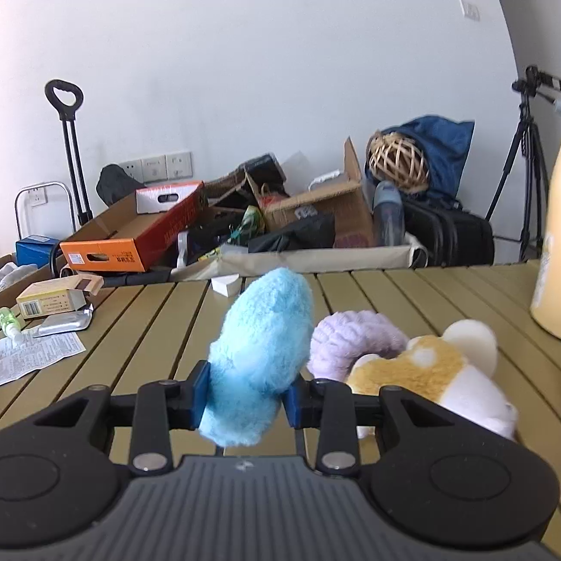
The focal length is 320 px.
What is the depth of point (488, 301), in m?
0.379
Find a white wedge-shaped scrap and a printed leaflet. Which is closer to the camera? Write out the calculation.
White wedge-shaped scrap: at (225, 285), depth ~ 48.6 cm
Printed leaflet: at (28, 363), depth ~ 34.3 cm
Compare the depths: 34.3 < 48.6
Closer to the camera: printed leaflet
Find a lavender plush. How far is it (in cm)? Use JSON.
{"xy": [351, 341], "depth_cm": 24.7}
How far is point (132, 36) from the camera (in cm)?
83.8
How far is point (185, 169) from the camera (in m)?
1.030
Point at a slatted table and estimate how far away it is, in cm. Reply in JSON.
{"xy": [144, 328], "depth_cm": 41.7}
